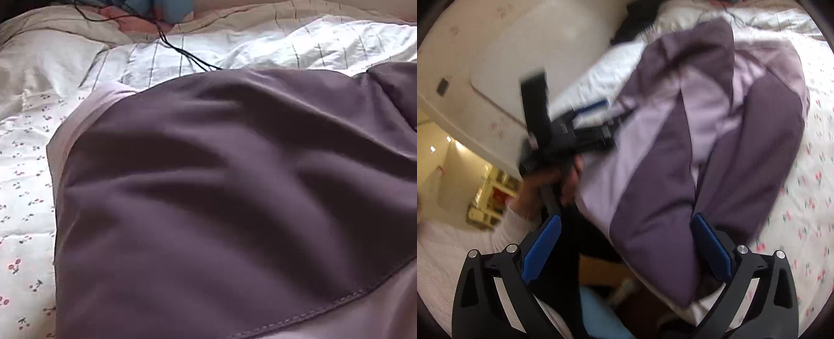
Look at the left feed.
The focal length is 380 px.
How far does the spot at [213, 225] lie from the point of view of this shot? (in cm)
Approx. 13.8 centimetres

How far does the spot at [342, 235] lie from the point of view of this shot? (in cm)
Approx. 13.9 centimetres

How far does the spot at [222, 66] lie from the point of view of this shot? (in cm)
Approx. 75.2 centimetres

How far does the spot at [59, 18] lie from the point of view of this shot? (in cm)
Approx. 79.4 centimetres

